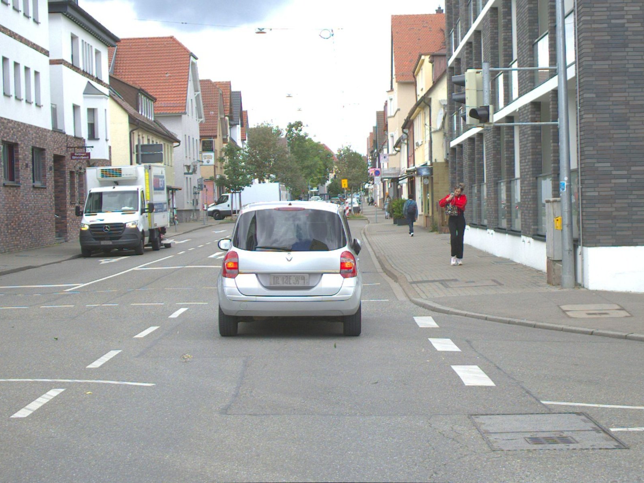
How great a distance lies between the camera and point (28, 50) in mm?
46500

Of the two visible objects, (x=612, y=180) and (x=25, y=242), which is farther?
(x=25, y=242)

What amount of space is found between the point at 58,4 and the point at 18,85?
23.7ft

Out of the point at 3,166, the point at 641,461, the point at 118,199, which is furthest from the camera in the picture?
the point at 118,199

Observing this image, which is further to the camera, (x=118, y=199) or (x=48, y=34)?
(x=48, y=34)

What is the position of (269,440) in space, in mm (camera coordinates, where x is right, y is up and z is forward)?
(-337, -1274, 8905)

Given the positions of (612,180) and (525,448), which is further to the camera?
(612,180)

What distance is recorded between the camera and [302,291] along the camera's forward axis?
1494cm

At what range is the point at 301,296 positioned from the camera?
14941mm

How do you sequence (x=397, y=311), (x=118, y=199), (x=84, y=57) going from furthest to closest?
(x=84, y=57) > (x=118, y=199) > (x=397, y=311)

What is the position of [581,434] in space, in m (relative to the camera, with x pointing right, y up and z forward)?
(1.72, -1.27, 9.15)

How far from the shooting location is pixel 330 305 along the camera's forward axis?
1495 cm

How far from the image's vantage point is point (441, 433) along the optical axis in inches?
359

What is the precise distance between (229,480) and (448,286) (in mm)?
16067

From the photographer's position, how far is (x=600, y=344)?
15570 mm

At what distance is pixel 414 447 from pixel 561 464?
43.0 inches

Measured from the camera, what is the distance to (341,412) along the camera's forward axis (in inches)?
392

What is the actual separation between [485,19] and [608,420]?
30.7 meters

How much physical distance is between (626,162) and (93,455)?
14079 mm

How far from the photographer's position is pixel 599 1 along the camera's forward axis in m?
20.8

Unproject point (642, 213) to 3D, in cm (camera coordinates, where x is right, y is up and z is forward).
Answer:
(484, 42, 2086)

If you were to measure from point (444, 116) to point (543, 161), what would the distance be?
3186 cm

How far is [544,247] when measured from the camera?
2774cm
